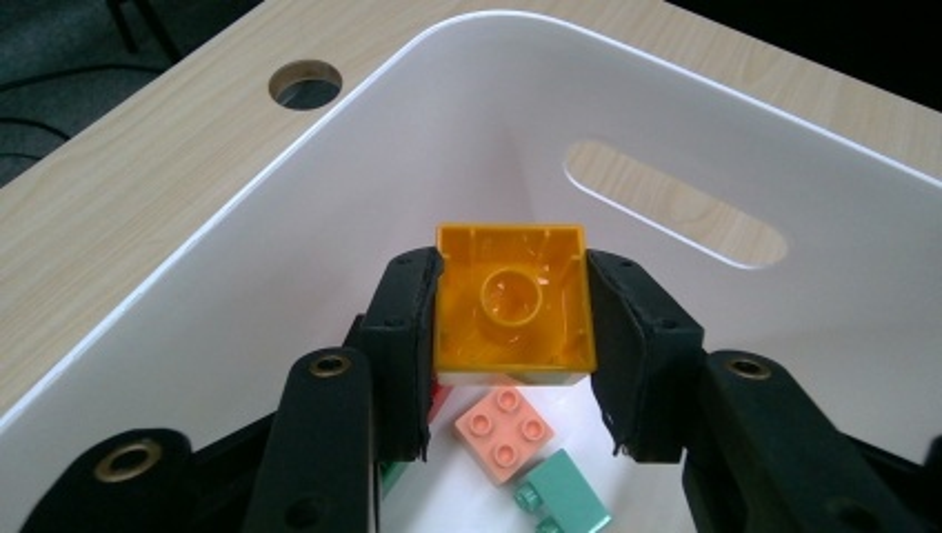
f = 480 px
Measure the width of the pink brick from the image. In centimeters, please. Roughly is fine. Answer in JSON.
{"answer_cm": 3}
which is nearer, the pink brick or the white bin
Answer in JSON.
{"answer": "white bin"}
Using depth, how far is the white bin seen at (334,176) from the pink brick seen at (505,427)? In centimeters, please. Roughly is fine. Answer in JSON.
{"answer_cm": 13}
